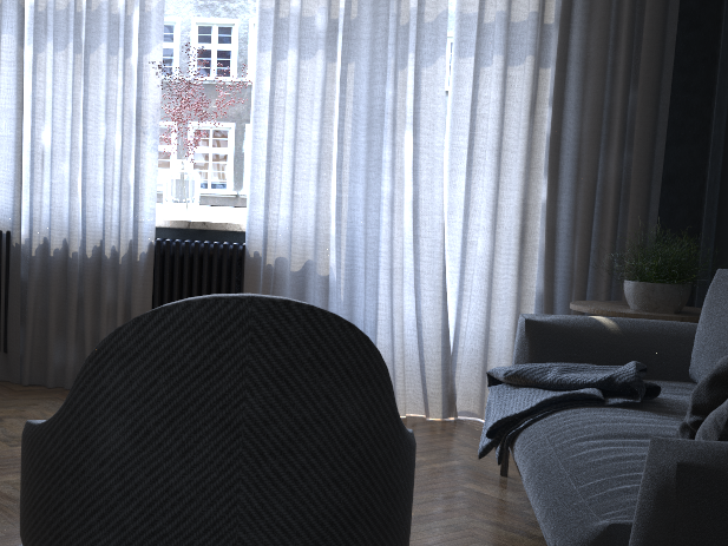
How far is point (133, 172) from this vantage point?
488 cm

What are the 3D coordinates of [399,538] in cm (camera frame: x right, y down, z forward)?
(5, 41, 161)

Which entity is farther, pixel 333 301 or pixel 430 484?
pixel 333 301

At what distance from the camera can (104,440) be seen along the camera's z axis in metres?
1.41

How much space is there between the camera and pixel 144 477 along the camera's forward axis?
1.40m

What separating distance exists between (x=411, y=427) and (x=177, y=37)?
7.40ft

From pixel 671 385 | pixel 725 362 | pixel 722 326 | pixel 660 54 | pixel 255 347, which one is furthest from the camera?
pixel 660 54

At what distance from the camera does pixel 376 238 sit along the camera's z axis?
4751 millimetres

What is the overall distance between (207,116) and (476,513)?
251cm

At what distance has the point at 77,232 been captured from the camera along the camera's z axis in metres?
4.85

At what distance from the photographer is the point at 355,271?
481 centimetres

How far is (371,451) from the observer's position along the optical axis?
1.50 m

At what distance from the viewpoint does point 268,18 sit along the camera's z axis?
4.78m

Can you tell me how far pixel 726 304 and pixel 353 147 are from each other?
2.02 metres

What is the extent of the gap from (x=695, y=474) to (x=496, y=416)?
1604 millimetres

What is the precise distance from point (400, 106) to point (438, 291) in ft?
2.76

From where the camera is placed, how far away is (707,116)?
488cm

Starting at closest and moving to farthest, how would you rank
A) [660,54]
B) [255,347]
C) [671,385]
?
[255,347] < [671,385] < [660,54]

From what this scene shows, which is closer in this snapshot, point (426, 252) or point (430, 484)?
point (430, 484)

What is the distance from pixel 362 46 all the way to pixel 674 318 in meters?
1.87

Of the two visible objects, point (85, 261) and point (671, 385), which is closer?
point (671, 385)

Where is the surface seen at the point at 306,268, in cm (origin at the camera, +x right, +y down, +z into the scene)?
(-27, -2, 484)

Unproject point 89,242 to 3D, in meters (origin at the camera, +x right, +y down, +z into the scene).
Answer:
(-1.29, -0.15, 4.85)
